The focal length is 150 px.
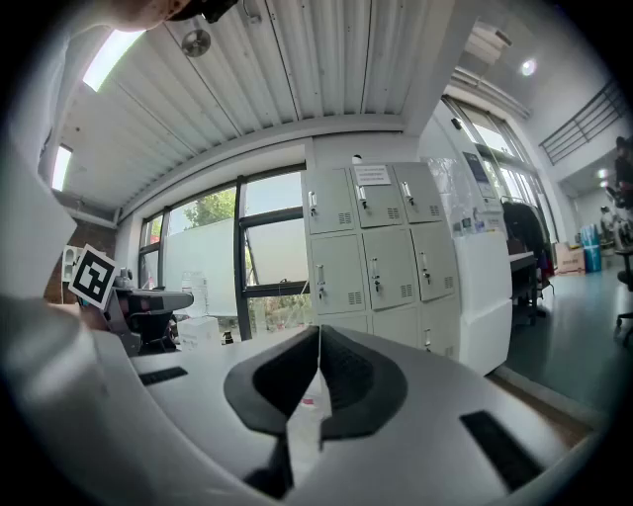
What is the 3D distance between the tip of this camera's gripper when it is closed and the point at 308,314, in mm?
1553

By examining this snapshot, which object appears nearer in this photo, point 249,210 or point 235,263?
point 235,263

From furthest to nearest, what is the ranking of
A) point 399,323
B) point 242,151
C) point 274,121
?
point 242,151, point 274,121, point 399,323

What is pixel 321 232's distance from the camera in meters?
0.840

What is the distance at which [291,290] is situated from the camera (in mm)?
1527

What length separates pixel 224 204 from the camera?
1.846 m

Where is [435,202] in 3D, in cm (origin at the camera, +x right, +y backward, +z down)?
(75.0, -79.0, -32.8)

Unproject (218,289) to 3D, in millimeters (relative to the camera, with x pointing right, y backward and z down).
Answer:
(-1305, -1701, 468)

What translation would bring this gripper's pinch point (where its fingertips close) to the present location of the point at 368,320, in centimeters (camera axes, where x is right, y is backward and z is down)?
(27.5, -64.0, 31.3)

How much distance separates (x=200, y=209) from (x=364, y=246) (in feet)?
7.961

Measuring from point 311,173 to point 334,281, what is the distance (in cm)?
69.1

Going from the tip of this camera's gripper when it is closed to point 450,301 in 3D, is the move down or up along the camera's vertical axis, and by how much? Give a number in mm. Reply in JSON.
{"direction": "down", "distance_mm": 240}

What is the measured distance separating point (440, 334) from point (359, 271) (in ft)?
2.137

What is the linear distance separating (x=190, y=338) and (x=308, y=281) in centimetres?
128.0

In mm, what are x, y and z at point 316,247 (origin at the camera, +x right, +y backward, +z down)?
(-16, -833, -31)

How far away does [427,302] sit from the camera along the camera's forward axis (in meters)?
0.718

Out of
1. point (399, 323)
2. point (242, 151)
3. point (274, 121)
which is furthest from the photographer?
point (242, 151)

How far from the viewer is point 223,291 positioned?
5.538 feet

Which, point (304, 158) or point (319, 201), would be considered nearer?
point (319, 201)

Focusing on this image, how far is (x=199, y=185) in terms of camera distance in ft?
5.646

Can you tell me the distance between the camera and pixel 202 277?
1.201m

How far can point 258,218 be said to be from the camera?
164.9cm

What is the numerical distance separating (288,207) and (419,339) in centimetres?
176.9

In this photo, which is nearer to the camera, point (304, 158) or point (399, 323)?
point (399, 323)

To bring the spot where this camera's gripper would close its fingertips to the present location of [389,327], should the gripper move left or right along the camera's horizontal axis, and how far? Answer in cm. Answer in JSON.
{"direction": "right", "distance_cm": 39.3}

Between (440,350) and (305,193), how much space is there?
4.250 ft

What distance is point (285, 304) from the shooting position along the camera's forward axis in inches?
61.86
